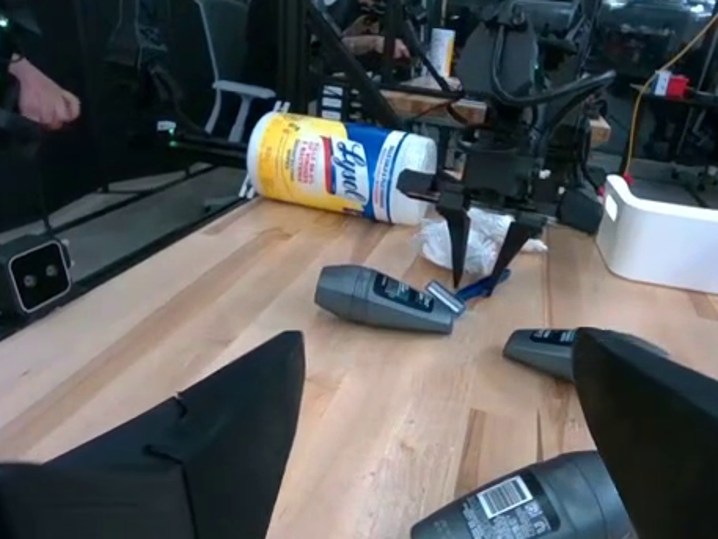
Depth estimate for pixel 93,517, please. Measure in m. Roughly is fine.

Depth: 0.04 meters.

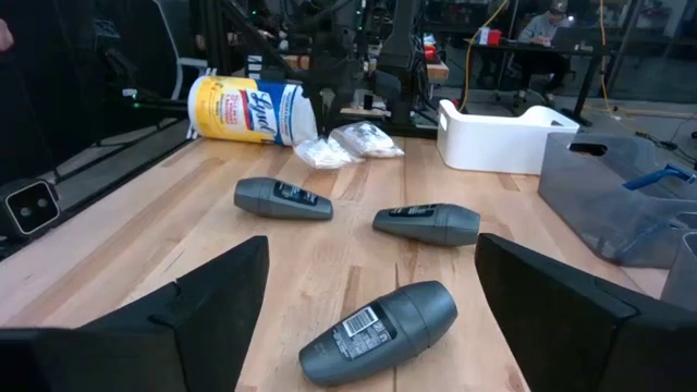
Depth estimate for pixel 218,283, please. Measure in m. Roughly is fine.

Depth: 0.07 meters.

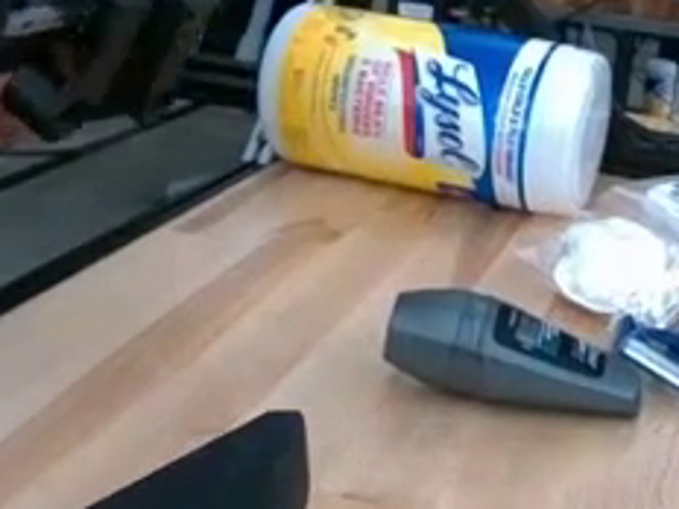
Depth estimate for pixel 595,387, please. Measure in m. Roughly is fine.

Depth: 0.38 meters.

